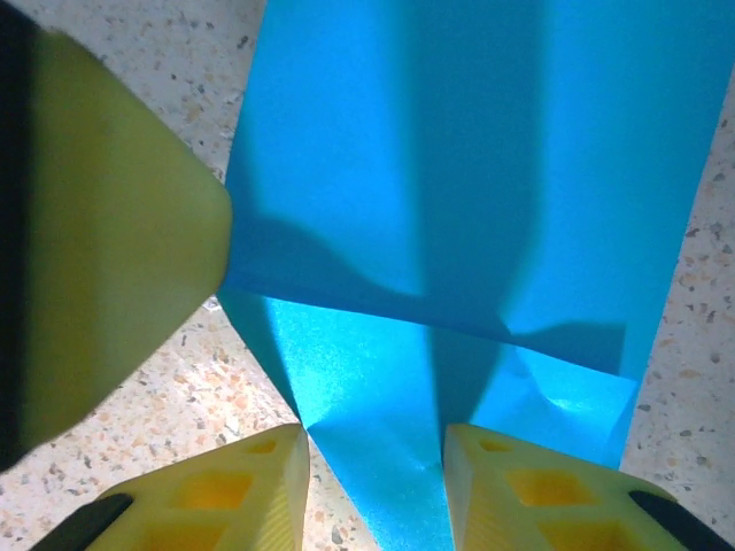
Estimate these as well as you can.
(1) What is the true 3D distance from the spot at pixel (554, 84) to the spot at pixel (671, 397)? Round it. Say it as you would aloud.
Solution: Eight centimetres
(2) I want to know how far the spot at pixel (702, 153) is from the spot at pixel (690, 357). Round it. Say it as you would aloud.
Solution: Five centimetres
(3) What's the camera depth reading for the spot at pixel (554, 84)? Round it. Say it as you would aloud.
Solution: Ten centimetres
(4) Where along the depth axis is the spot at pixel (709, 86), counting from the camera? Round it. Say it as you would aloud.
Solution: Ten centimetres
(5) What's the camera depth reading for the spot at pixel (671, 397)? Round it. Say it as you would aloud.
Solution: Ten centimetres
